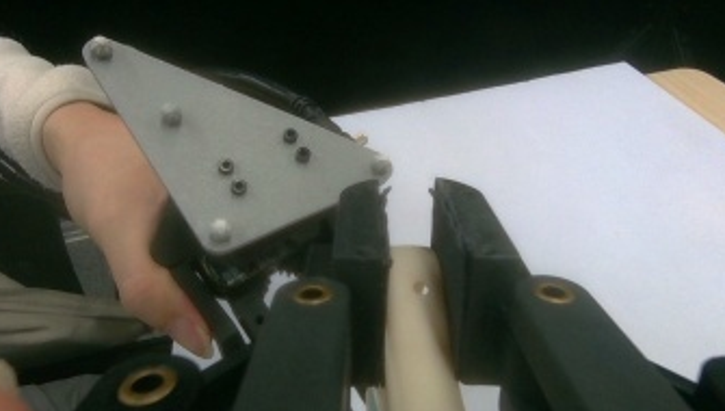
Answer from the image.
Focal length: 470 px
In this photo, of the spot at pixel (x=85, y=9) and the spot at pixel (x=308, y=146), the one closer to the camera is the spot at pixel (x=308, y=146).
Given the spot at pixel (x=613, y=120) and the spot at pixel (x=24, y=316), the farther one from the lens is the spot at pixel (x=613, y=120).
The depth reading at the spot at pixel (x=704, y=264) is 333 millimeters.
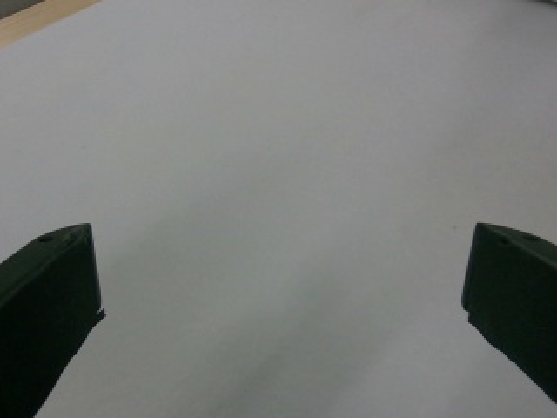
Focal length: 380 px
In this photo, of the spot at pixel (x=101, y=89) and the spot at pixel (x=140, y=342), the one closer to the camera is the spot at pixel (x=140, y=342).
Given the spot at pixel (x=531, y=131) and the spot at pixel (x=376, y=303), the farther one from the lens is the spot at pixel (x=531, y=131).
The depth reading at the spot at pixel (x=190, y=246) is 197 millimeters.
